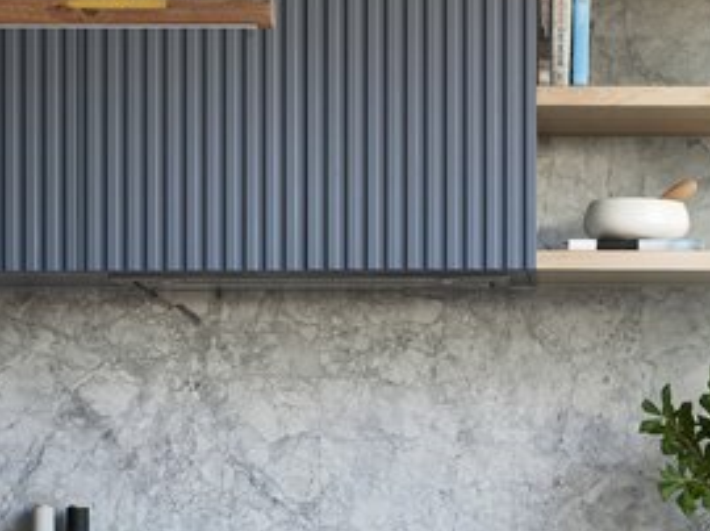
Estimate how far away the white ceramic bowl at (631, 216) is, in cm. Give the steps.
Edges: (584, 219), (690, 219)
Physical size ≈ 23.1 cm
Size in the image = 690 − 584 = 106 px
Focal length ≈ 1730 px
Distance from the camera = focal length × physical size / size in the image = 1730 × 23.1 / 106 = 377.0 cm
